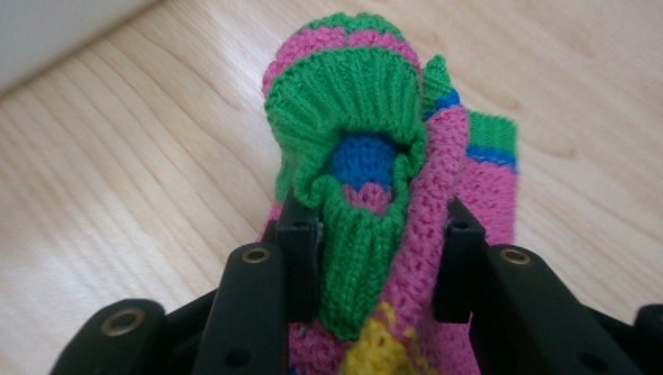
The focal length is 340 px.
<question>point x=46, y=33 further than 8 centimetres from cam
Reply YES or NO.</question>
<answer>YES</answer>
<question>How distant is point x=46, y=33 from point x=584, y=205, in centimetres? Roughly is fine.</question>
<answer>I get 23 centimetres.</answer>
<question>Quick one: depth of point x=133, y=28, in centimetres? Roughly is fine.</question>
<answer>Point x=133, y=28 sits about 15 centimetres away.</answer>
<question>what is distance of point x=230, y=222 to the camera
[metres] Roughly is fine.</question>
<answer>It's about 0.13 metres away.</answer>
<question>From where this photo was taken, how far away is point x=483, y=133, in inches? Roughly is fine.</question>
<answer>5 inches, roughly.</answer>
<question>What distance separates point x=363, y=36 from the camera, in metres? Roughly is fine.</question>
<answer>Close to 0.09 metres.</answer>
